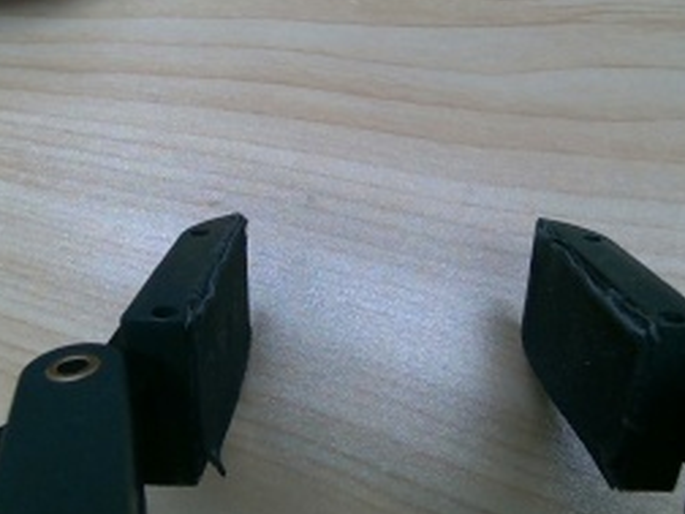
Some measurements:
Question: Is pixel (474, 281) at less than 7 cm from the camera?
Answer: no

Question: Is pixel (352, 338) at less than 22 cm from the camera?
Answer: yes

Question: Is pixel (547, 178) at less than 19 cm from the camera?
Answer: yes

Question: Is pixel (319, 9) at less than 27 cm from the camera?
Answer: yes

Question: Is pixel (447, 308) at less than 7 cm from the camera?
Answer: no

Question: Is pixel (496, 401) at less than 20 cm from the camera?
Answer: yes

